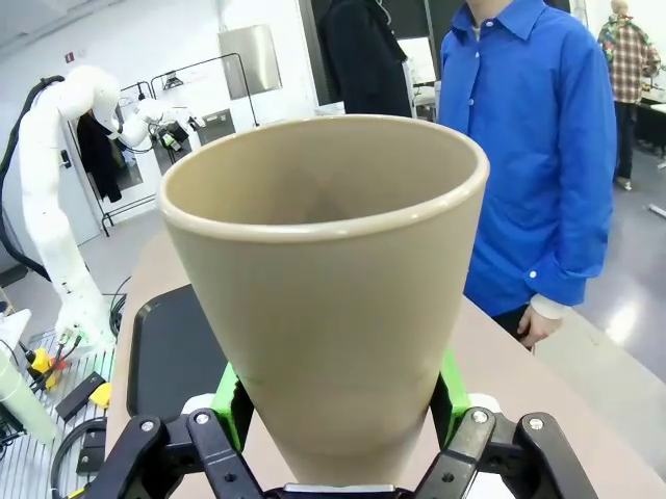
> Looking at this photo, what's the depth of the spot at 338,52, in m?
The spot at 338,52 sits 2.27 meters from the camera.
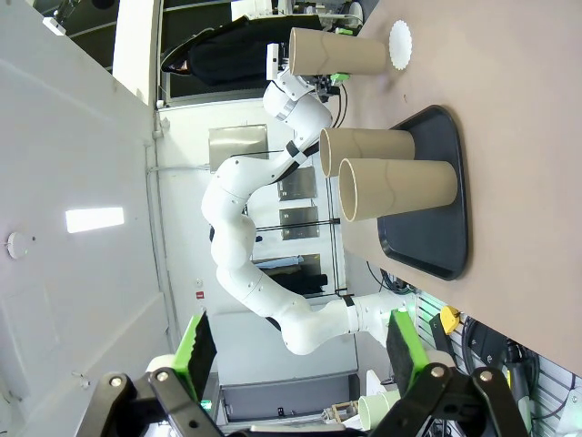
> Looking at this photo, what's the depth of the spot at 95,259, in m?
The spot at 95,259 sits 2.67 meters from the camera.
